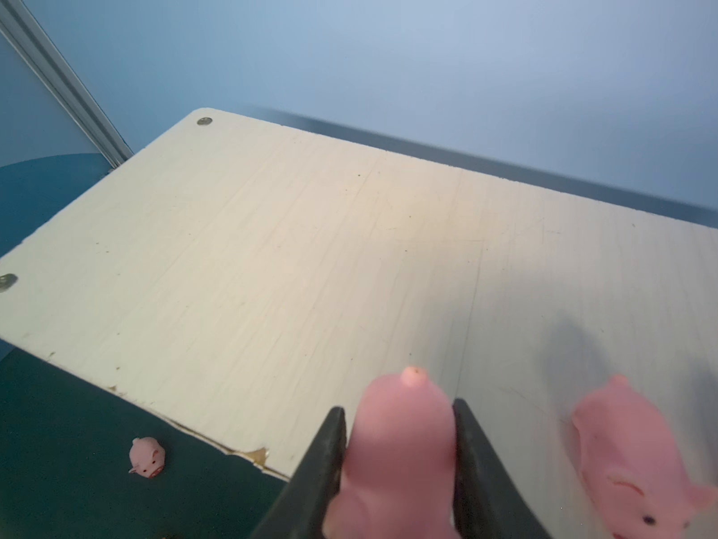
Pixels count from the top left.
viewer distance to the spot at pixel column 254, row 152: 9.3 in.
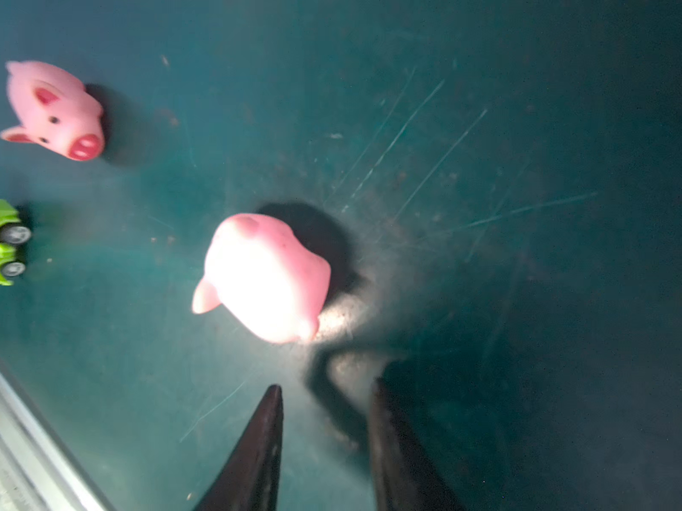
viewer distance to the spot at pixel column 293, row 186: 4.1 in.
